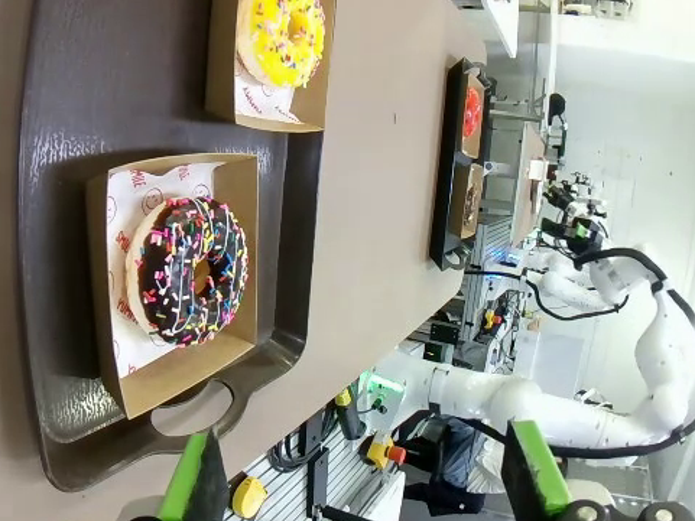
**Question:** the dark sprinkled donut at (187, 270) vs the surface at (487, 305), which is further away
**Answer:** surface at (487, 305)

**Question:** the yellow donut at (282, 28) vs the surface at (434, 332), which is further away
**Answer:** surface at (434, 332)

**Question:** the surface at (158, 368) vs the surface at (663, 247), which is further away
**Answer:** surface at (663, 247)

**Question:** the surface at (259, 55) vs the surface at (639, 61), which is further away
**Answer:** surface at (639, 61)

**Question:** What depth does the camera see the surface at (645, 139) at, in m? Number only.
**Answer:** 4.33

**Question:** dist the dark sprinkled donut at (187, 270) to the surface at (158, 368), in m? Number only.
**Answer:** 0.08

